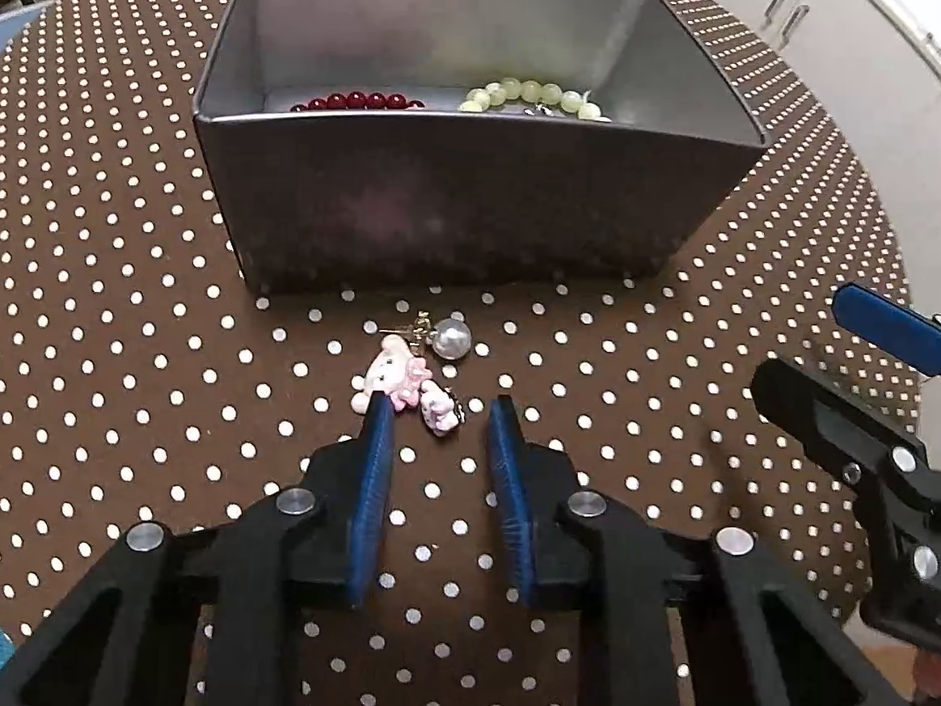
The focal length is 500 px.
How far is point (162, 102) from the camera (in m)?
0.17
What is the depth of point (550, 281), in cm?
15.8
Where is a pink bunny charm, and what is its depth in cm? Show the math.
Location: (396, 371)
Opposite edges: (368, 369), (420, 396)
Size in the image = sqrt((420 - 368)^2 + (396 - 369)^2) = 59 px
Real size: about 1.5 cm
Distance = focal length * real size / size in the image = 500 * 1.5 / 59 = 12.7 cm
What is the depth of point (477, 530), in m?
0.12
